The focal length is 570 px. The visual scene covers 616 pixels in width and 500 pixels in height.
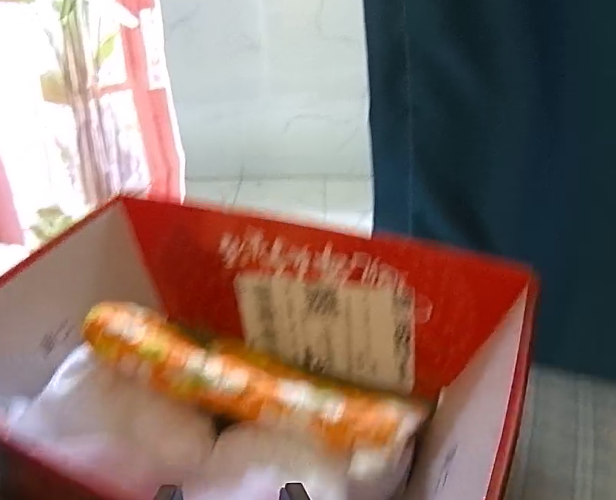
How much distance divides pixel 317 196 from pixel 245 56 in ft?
1.828

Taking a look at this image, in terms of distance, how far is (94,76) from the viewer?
859 mm

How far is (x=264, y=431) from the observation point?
0.281 meters

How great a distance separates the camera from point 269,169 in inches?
84.85

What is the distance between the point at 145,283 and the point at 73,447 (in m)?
0.190

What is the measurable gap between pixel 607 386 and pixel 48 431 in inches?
17.07

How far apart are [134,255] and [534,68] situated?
1.082 ft

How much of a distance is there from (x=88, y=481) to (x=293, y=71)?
1923mm

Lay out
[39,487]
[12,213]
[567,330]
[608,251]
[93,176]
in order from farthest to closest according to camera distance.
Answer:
[93,176] > [12,213] > [567,330] > [608,251] > [39,487]

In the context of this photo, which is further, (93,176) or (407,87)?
(93,176)

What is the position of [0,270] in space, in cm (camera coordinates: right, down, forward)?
(-35.2, 1.3, 60.0)

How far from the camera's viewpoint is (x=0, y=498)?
9.99 inches

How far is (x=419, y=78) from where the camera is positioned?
0.410 m

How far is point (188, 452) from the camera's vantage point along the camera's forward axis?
292 millimetres

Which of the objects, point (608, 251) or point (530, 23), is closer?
point (530, 23)

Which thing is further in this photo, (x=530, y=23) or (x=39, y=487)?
(x=530, y=23)

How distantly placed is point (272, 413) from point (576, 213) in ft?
0.897

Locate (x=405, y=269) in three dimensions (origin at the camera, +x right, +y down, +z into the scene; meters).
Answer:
(0.061, 0.011, 0.358)

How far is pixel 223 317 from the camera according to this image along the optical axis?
43.7 centimetres

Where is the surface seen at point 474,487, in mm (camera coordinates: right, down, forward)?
(71, 93, 215)

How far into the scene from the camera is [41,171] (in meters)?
0.800

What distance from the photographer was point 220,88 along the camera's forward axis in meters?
2.024

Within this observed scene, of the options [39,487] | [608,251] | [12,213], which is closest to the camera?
[39,487]
